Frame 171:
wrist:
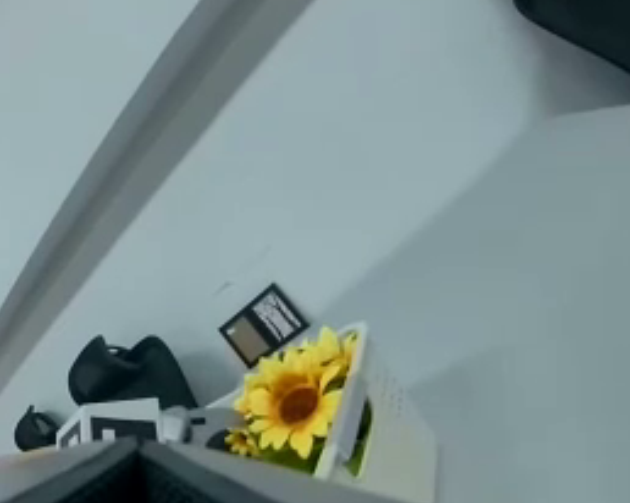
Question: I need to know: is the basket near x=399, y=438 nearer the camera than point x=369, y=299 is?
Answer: Yes

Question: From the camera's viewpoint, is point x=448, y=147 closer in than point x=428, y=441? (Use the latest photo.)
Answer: No

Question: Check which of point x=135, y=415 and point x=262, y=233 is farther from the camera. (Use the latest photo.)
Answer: Point x=262, y=233

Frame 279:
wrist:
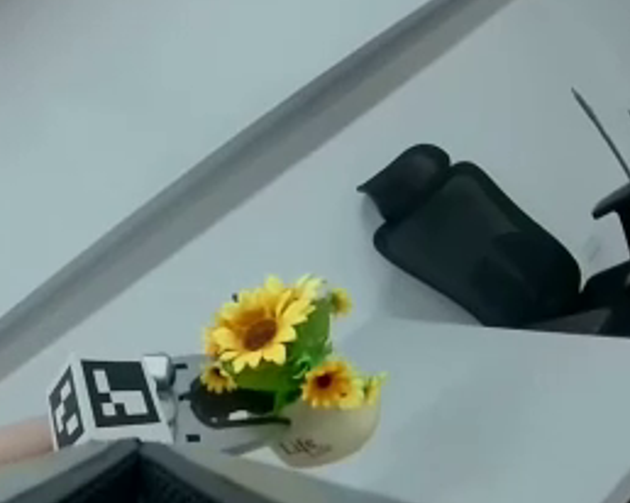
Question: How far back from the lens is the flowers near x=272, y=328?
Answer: ~326 millimeters

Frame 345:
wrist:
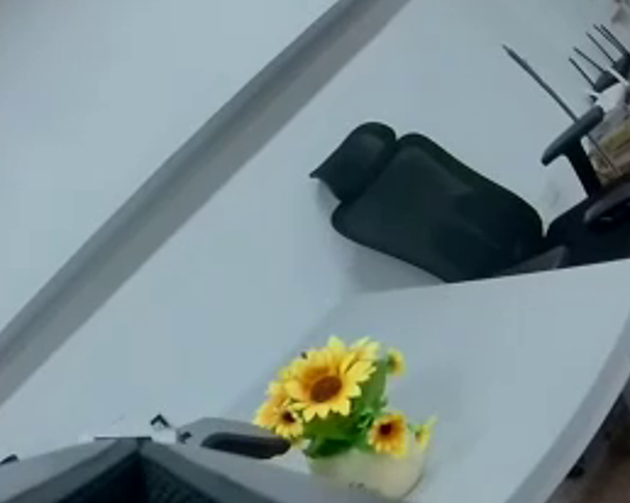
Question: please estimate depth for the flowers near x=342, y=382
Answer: ~357 millimeters

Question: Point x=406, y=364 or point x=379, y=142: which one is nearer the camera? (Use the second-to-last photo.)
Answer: Point x=406, y=364

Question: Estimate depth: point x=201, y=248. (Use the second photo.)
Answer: ~1149 millimeters

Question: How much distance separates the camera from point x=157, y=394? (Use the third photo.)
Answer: ~1076 millimeters

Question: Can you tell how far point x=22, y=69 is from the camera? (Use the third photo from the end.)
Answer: ~745 millimeters

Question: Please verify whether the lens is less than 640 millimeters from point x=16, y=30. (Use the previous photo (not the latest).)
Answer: No

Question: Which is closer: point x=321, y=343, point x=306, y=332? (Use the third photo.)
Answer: Point x=321, y=343

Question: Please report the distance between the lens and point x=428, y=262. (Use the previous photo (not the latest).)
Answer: ~1099 millimeters

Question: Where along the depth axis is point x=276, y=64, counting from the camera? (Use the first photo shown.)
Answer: ~853 millimeters

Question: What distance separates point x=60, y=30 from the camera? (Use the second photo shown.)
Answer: ~1026 millimeters

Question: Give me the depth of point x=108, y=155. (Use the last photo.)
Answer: ~1019 millimeters

